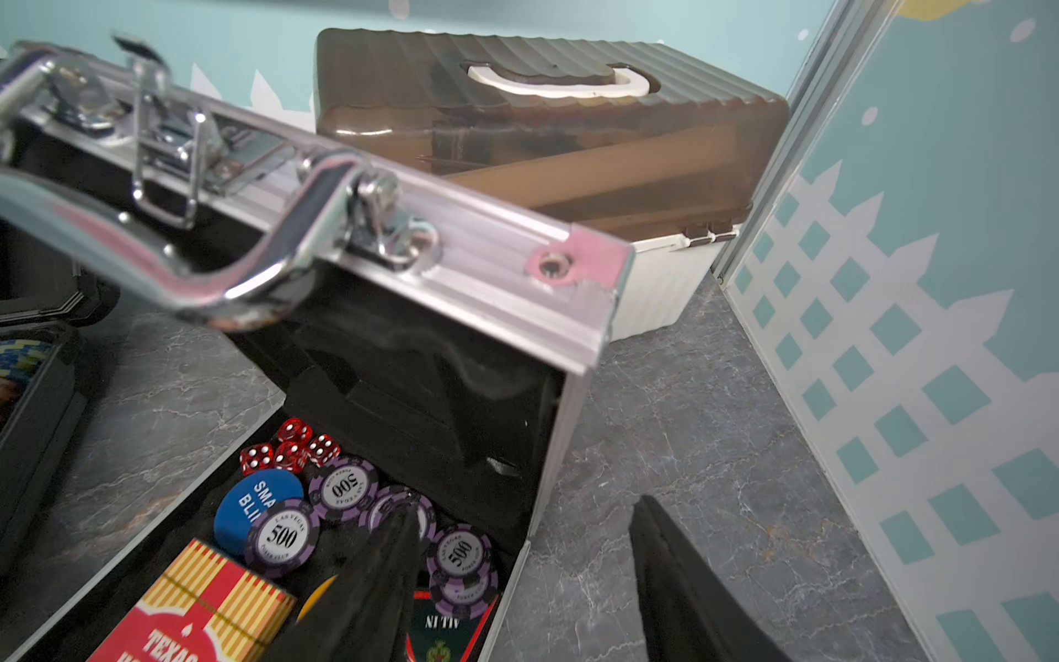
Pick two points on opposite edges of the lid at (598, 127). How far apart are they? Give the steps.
Real span: about 33.0 cm
Endpoints: (317, 43), (760, 176)
Apparent span = sqrt((760 - 317)^2 + (176 - 43)^2) = 463 px
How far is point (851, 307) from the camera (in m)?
0.353
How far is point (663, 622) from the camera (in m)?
0.076
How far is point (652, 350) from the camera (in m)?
0.393
